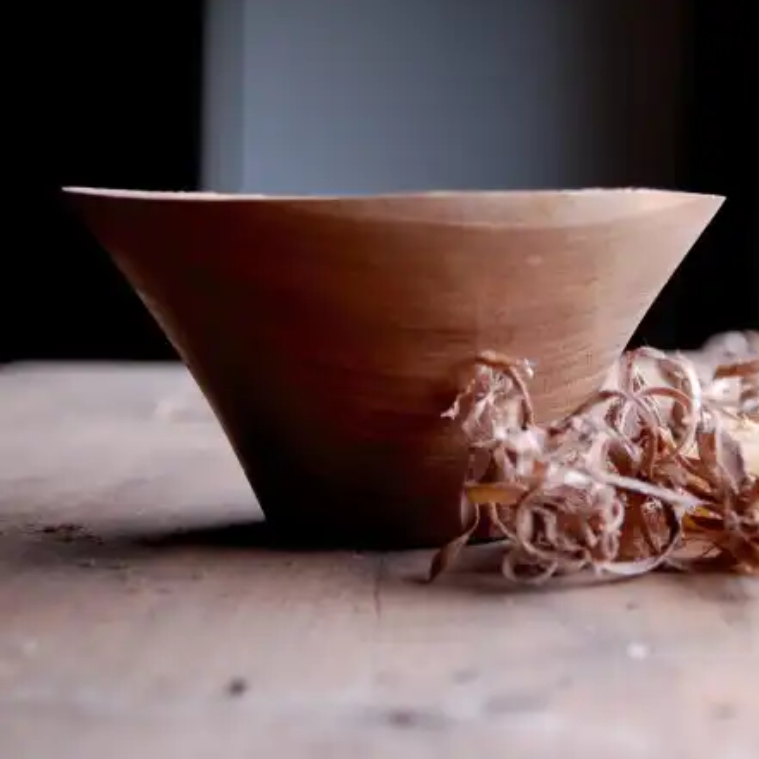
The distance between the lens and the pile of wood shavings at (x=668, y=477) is 48.1cm.
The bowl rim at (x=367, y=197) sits 45.1cm from the camera.
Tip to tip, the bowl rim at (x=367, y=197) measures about 14.4cm.
